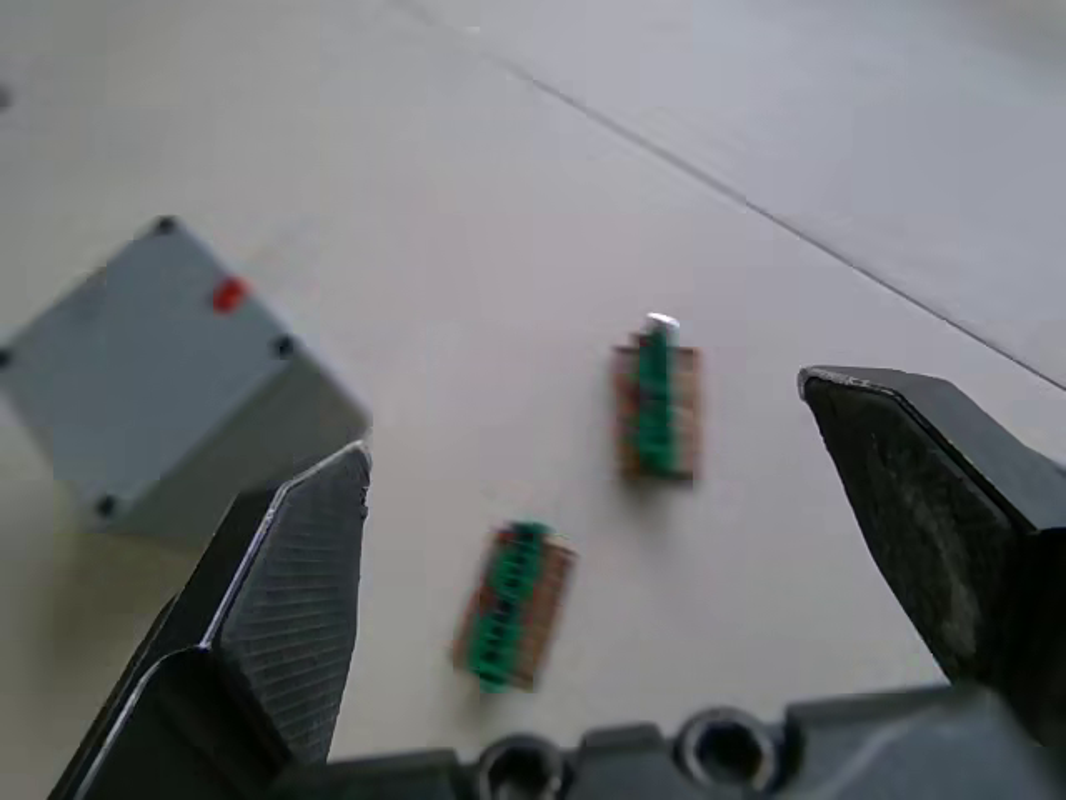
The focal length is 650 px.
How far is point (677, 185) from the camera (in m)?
0.24
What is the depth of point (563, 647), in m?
0.18
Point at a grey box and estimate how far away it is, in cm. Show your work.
Position in the image: (169, 399)
Opposite edges: (67, 484), (273, 317)
Span in the image = √((273 − 67)² + (484 − 317)²) = 265 px
Physical span ≈ 6.1 cm
Depth = focal length × physical span / span in the image = 650 × 6.1 / 265 = 15.0 cm
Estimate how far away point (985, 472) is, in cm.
6.3
